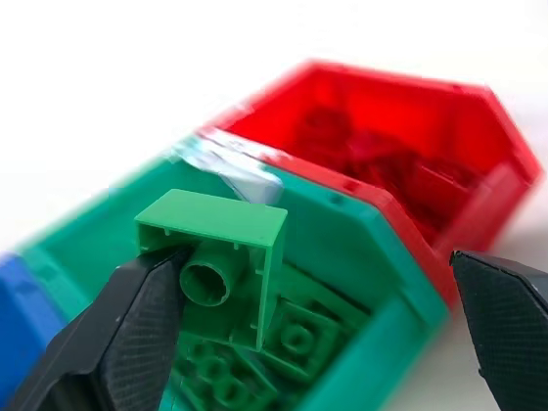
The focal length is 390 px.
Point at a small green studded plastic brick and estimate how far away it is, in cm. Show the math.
Position in the image: (221, 384)
Edges: (190, 403), (242, 356)
Size in pixels = sqrt((242 - 190)**2 + (403 - 356)**2) = 70 px
Real size ~ 3.0 cm
Distance from the camera = focal length * real size / size in pixels = 390 * 3.0 / 70 = 16.7 cm
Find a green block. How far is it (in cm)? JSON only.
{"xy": [230, 274], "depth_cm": 9.2}
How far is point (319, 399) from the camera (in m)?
0.14
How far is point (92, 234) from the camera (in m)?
0.20
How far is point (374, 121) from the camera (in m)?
0.28
